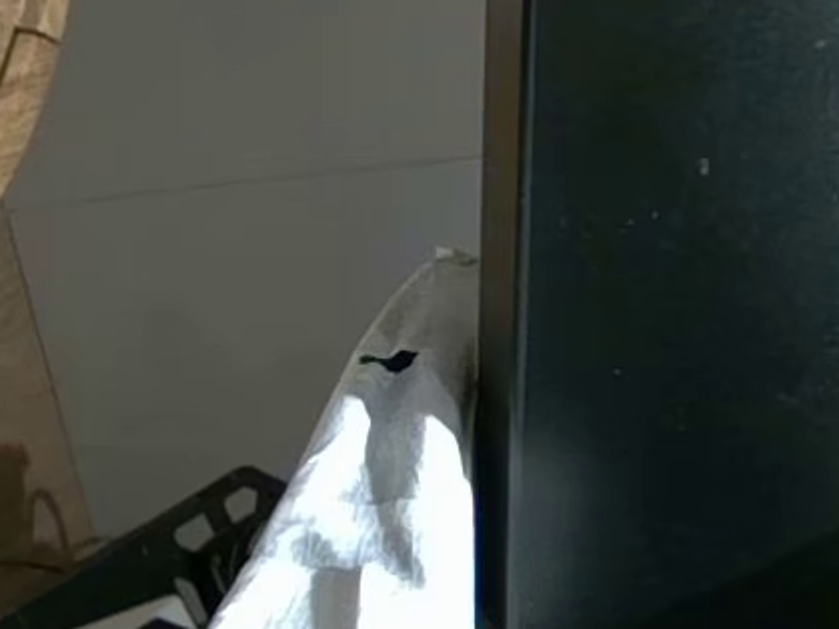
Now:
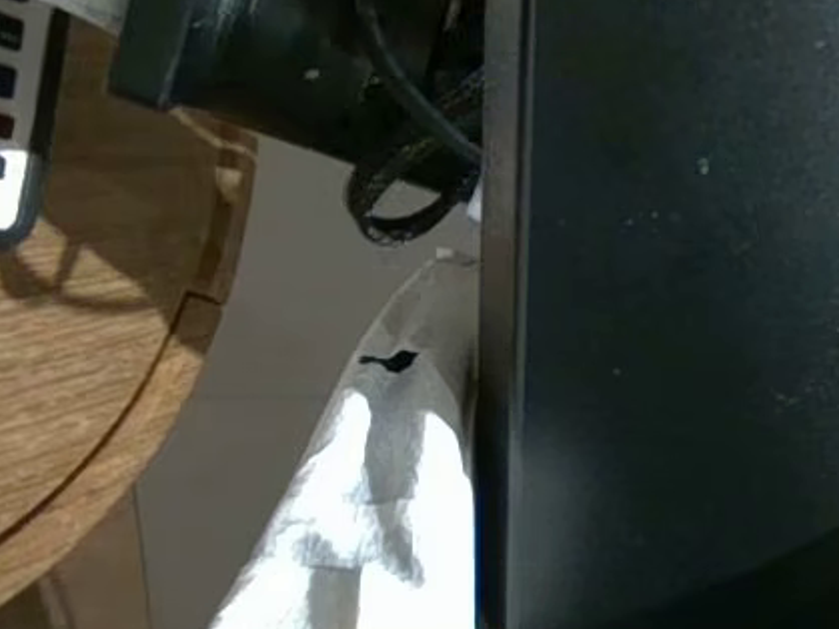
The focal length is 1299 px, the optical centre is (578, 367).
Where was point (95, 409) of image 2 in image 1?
out of view
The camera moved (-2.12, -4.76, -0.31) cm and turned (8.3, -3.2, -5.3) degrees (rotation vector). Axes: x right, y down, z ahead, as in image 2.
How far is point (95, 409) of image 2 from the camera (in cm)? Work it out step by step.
Same point in image 1: out of view, so can't triangulate
Depth by eye ~ 50.3 cm
